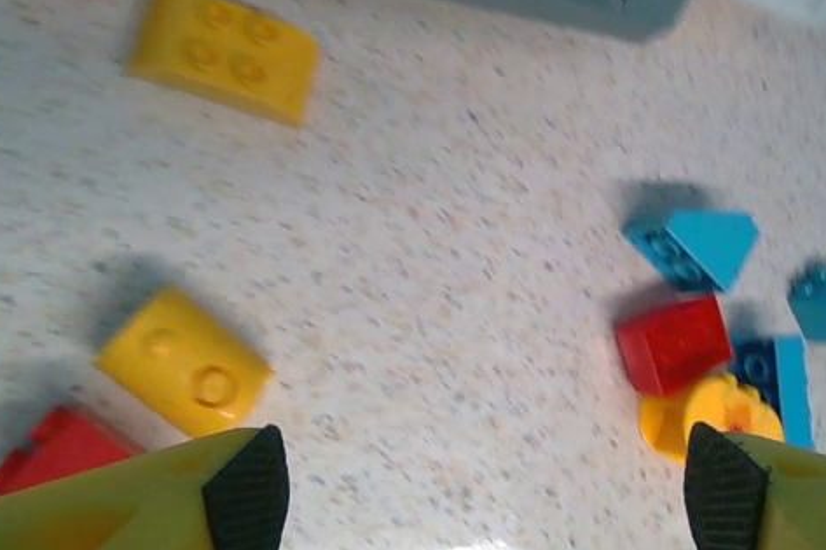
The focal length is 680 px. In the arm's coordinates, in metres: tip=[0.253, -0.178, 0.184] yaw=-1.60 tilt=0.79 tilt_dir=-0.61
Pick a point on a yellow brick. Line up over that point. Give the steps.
Yellow brick: pixel (182, 360)
Where the gripper would land: (269, 382)
Offset right in the picture ≈ -0.028 m
Offset up in the picture ≈ 0.007 m
Picture right, in the arm's axes = (cos(yaw), sin(yaw)) = (cos(-1.60), sin(-1.60)) = (-0.029, -1.000)
Picture up, in the arm's axes = (-sin(yaw), cos(yaw)) = (1.000, -0.029)
Move = offset right × picture right + offset up × picture up = -0.028 × (-0.029, -1.000) + 0.007 × (1.000, -0.029) = (0.008, 0.028) m
Goal = tip + move = (0.253, -0.178) + (0.008, 0.028) = (0.261, -0.150) m
Distance to move = √(0.008² + 0.028²) = 0.029 m
Lined up before moving (within 0.02 m)? 0.029 ≥ 0.02, so no
